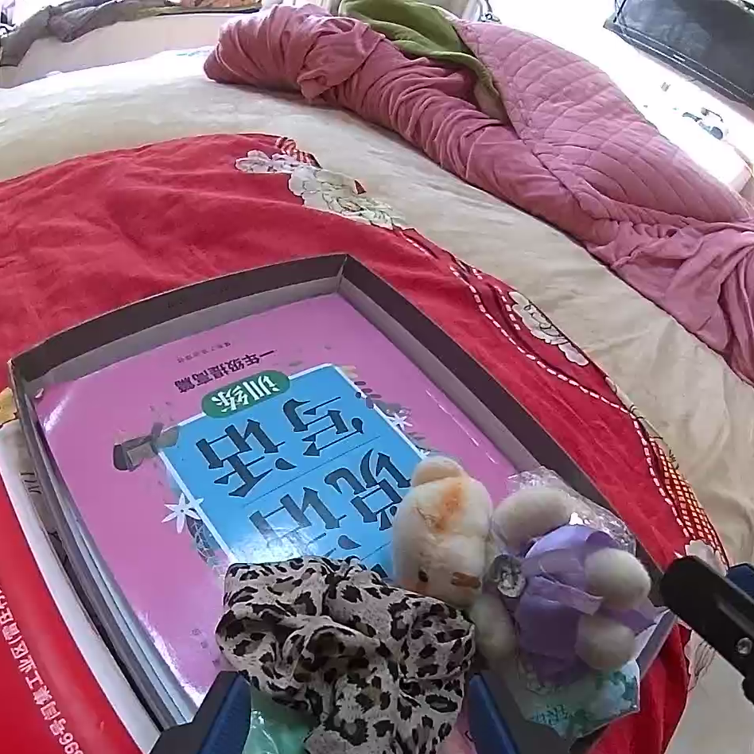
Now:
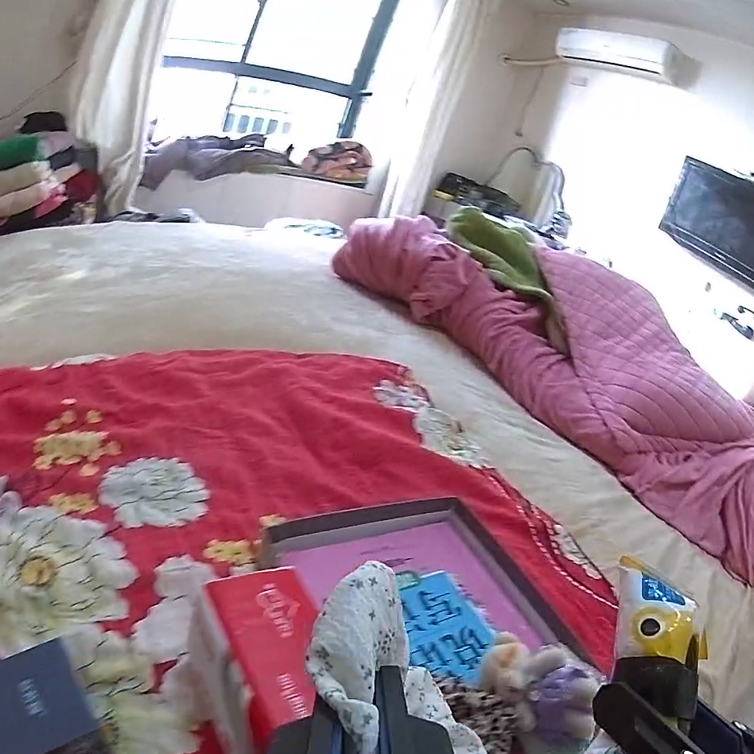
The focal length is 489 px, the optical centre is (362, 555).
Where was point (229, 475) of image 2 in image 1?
[10, 304]
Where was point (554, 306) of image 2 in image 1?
[483, 71]
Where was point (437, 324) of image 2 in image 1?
[335, 103]
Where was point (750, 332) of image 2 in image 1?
[719, 133]
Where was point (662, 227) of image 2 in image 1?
[609, 26]
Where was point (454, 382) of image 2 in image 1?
[356, 151]
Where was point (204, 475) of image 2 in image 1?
out of view
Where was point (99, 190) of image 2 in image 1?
out of view
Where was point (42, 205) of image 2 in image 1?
out of view
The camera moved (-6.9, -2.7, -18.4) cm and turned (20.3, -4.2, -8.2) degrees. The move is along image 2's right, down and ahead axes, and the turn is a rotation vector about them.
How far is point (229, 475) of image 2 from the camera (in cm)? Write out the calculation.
Match in image 1: (10, 304)
Lens distortion: too large to triangulate
Estimated depth ≈ 49.5 cm
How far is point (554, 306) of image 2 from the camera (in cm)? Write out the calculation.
Match in image 1: (483, 71)
Lens distortion: too large to triangulate
Estimated depth ≈ 93.1 cm
